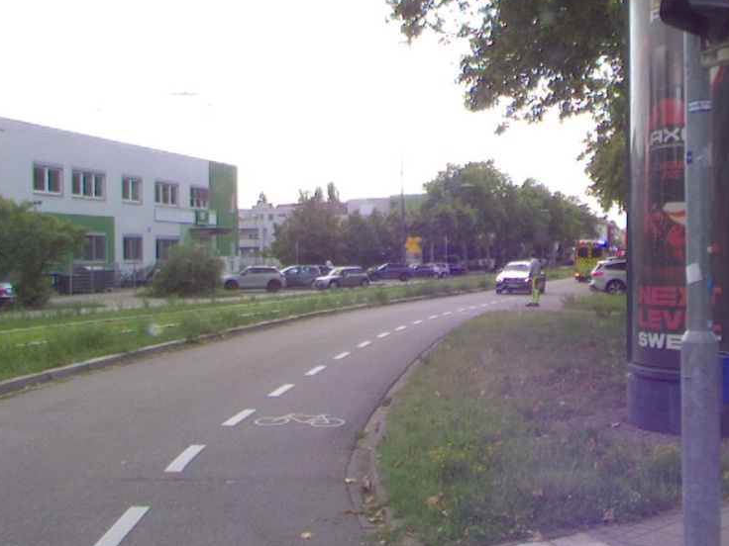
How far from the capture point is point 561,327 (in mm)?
18343

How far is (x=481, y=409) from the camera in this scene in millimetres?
9171

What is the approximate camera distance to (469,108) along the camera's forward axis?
80.2 ft

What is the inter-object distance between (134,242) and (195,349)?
51.8 metres

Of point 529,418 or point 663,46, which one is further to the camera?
point 529,418

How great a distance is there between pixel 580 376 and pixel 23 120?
50.0 m

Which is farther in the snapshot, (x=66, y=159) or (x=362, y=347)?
(x=66, y=159)

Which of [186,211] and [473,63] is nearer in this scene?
[473,63]

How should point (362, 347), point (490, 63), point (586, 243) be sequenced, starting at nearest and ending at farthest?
point (362, 347), point (490, 63), point (586, 243)

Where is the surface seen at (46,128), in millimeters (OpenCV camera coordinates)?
(-18110, -8014, 57797)

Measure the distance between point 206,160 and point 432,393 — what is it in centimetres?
6784

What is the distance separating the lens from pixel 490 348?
15.1 meters

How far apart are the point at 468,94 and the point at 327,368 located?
9.19 m

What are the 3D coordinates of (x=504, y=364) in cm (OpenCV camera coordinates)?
(191, 118, 1299)

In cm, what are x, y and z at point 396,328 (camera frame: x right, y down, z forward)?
(74, 118, 2142)

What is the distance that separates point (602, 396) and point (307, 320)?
45.8 feet

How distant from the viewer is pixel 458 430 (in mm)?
7933

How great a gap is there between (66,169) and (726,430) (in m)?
56.0

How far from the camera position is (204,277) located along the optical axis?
51.5m

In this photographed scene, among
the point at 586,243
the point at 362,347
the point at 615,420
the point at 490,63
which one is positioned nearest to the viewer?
the point at 615,420

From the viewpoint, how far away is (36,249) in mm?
40590

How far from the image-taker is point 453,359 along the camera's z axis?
13863 millimetres

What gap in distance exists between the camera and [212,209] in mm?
77224
